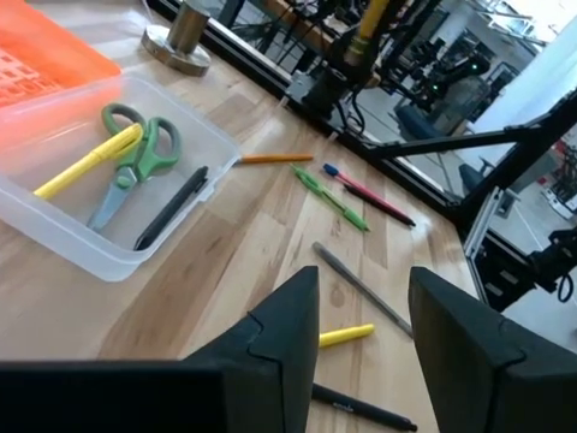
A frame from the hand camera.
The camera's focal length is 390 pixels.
Input: Point to the supply box, then give the depth in inches. Write "can't see it" for anything that's not in the picture.
Output: (93, 245), 9.0in
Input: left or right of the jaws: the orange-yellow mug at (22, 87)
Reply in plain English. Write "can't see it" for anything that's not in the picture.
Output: can't see it
Input: Where in the image do you see a yellow marker, and how far from the camera (in inches)? Write "can't see it" for anything that's not in the picture.
Output: (83, 165), 11.5in
